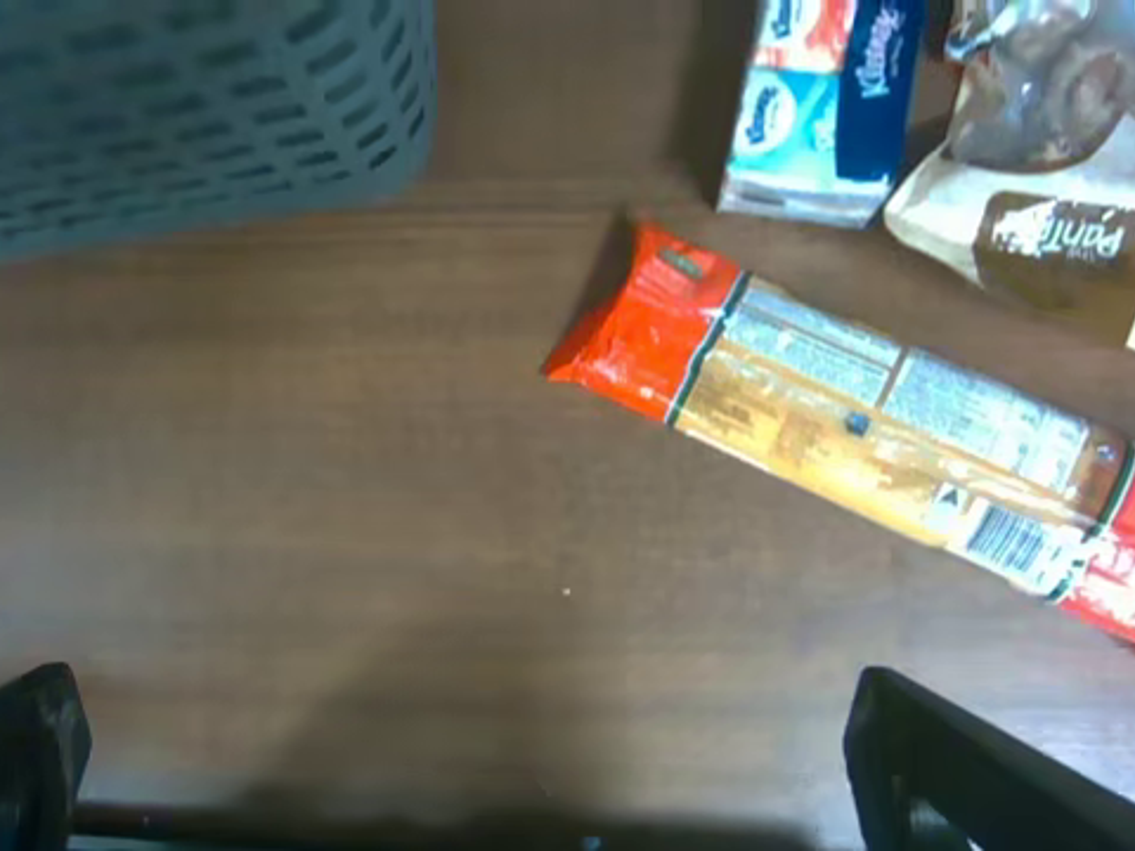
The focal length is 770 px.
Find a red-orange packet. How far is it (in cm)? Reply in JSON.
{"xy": [1008, 483], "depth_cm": 33.0}
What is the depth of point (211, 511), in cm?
43.1
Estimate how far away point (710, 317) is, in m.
0.37
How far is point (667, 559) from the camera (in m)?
0.38
